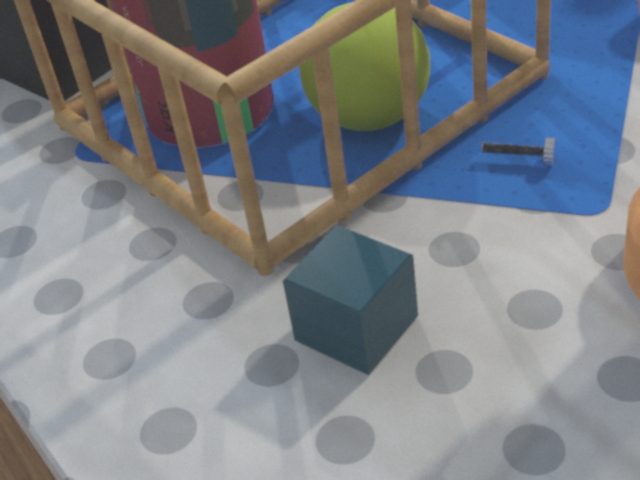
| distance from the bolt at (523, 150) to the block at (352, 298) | 15.3 cm |
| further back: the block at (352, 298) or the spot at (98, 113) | the spot at (98, 113) |
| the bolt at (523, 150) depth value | 53.8 cm |
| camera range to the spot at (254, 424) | 44.3 cm |
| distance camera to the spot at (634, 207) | 46.3 cm |
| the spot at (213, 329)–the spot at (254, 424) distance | 6.0 cm |
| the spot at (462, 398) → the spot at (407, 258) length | 6.2 cm |
